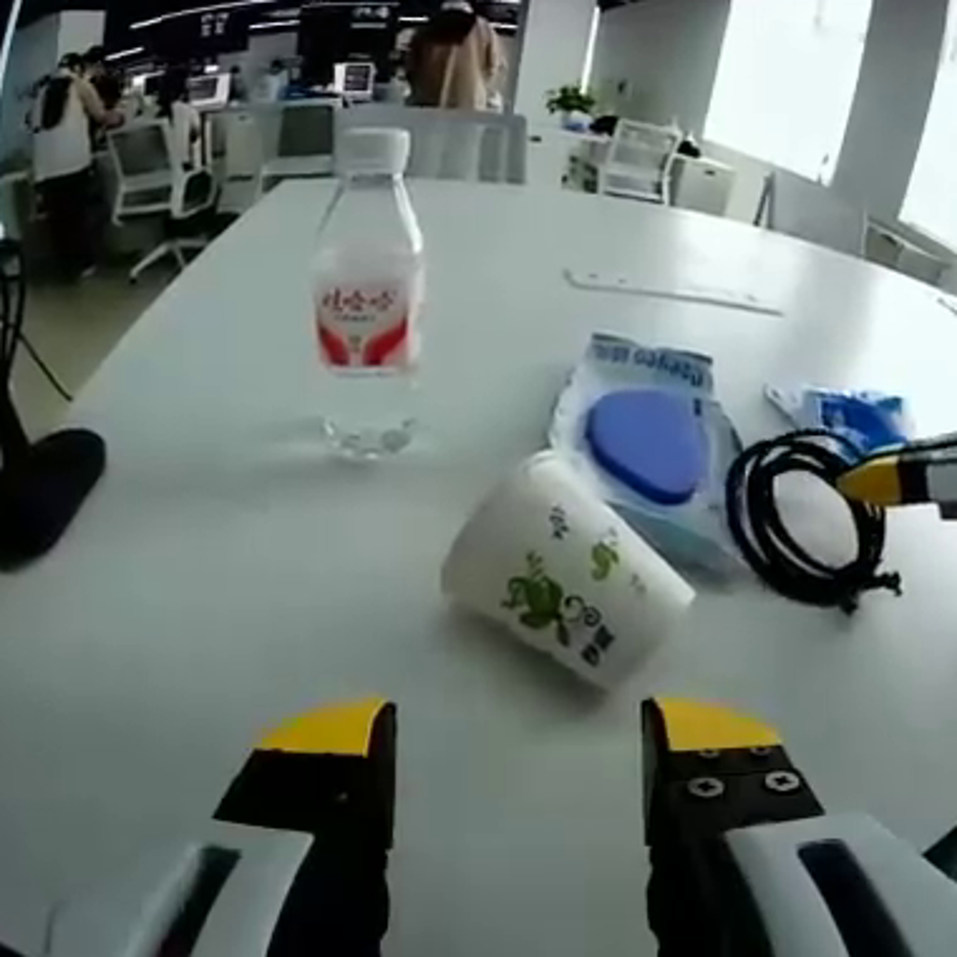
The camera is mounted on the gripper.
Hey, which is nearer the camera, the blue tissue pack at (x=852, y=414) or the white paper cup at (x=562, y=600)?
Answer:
the white paper cup
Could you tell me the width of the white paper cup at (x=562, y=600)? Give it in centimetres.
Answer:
about 8.2cm
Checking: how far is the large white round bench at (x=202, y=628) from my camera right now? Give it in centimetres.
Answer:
about 19.3cm
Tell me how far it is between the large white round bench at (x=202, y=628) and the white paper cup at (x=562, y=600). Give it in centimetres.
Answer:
about 15.3cm
